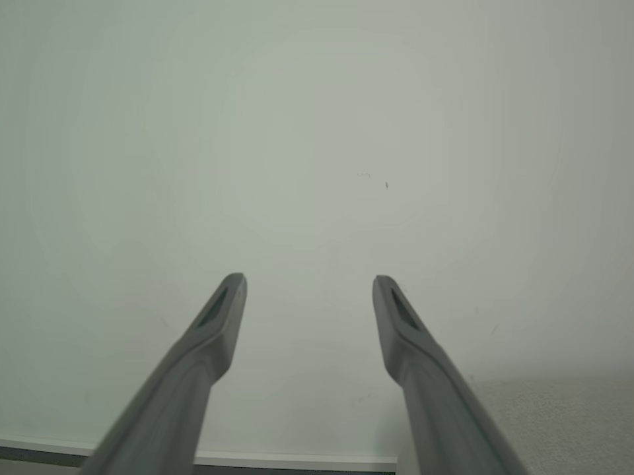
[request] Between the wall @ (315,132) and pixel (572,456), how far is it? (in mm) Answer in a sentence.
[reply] A straight line from pixel (572,456) to the wall @ (315,132) would be 486 millimetres long.
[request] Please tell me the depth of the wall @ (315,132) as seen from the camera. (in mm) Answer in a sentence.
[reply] The camera sees the wall @ (315,132) at a depth of 493 millimetres.
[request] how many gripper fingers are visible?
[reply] Two
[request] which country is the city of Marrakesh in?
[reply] Morocco
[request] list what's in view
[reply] gripper fingers, pale wall, light strip along the wall's bottom, grey textured surface
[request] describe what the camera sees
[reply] Two grey gripper fingers point toward a plain, pale wall with a few faint marks, and a grey textured surface sits in the lower right corner.
